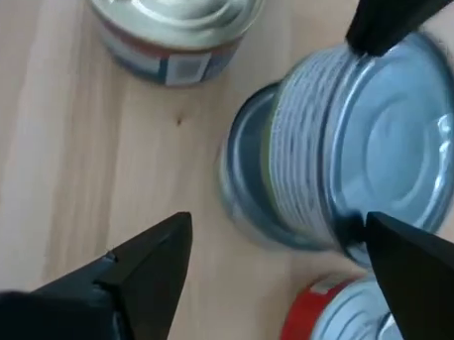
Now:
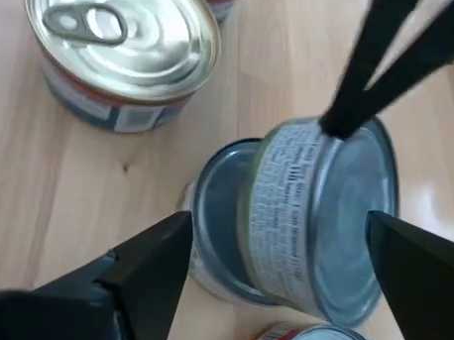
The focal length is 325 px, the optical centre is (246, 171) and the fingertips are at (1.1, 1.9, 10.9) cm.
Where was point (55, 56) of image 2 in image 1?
[104, 12]
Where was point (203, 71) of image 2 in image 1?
[250, 12]
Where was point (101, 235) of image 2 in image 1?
[159, 196]
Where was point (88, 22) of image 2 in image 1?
out of view
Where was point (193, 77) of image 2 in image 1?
[240, 20]
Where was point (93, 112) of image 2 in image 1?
[144, 66]
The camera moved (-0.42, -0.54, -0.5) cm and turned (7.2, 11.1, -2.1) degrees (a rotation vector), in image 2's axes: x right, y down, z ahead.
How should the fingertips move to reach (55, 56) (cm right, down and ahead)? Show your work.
Match in image 1: (104, 12)
Lens distortion: small
With the camera's turn undone = (104, 12) rotated by (-7.2, -11.1, 2.1) degrees = (38, 40)
Parallax in x = 38 − 55 = -17 px
Pixels from centre = 38 − 246 = -208 px
Depth = (focal length × move right − pixels from centre × move ahead) / parallax = (325 × (-0.42) − (-208) × (-0.5)) / (-17) = (-136.5 − 104) / (-17) = -240.5 / (-17) = 14.1 cm
Right of the camera ≈ -8.4 cm
Down from the camera ≈ -5.1 cm
Offset = (right, down, depth) − fingertips = (-8.4, -5.1, 14.1) − (1.1, 1.9, 10.9) = (-9.5, -7.0, 3.2) cm
Between the fingers? no
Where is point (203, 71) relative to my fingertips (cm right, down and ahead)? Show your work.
Match in image 1: (250, 12)
Lens distortion: small, but the parallax is too slight for a reliable depth
Estimated depth ≈ 16.0 cm
Right of the camera = (x − centre x) × depth / focal length = (203 − 246) × 16.0 / 325 = -2.1 cm
Down from the camera = (y − centre y) × depth / focal length = (71 − 171) × 16.0 / 325 = -4.9 cm
Offset = (right, down, depth) − fingertips = (-2.1, -4.9, 16.0) − (1.1, 1.9, 10.9) = (-3.2, -6.8, 5.1) cm
Between the fingers? no
